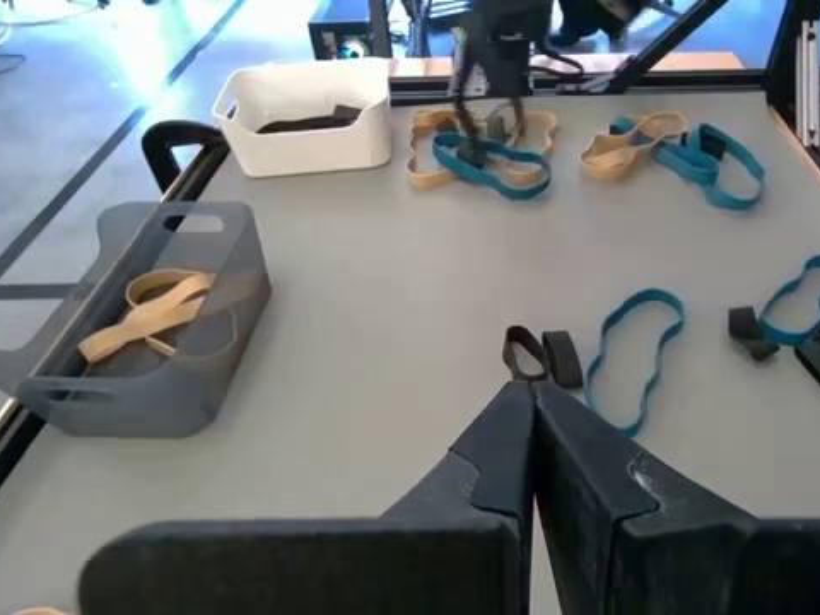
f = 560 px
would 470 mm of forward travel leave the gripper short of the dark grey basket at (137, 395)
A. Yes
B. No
B
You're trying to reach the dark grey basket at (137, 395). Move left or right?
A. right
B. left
B
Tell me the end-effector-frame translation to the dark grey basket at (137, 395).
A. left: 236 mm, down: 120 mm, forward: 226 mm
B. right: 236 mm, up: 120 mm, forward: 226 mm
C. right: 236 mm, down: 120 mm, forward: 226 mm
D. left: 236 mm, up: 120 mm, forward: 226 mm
A
